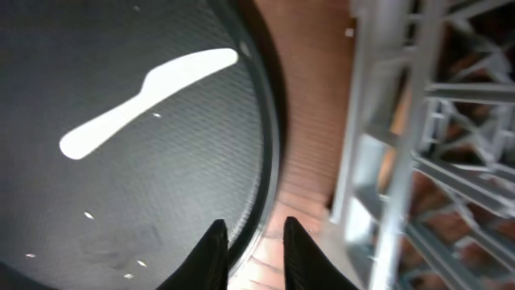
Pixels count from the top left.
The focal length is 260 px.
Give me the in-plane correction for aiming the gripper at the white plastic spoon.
left by 92 millimetres, up by 13 millimetres
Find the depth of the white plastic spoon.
about 217 millimetres
